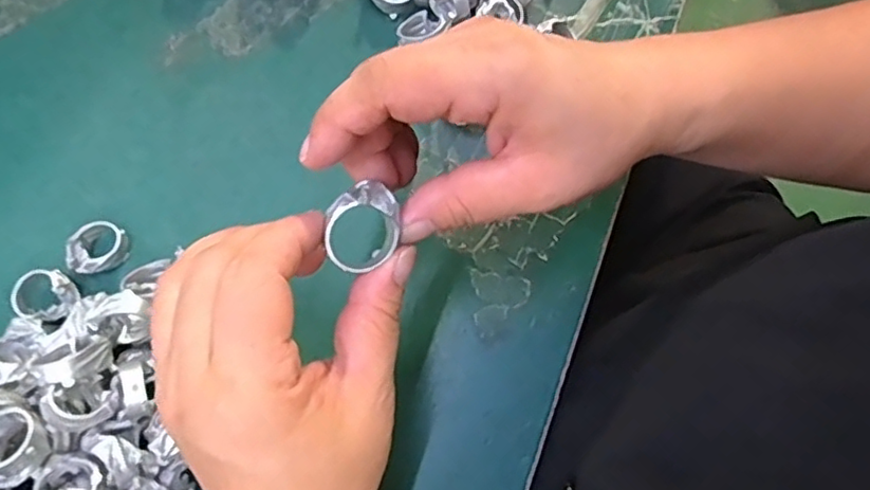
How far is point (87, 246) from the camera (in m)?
0.30
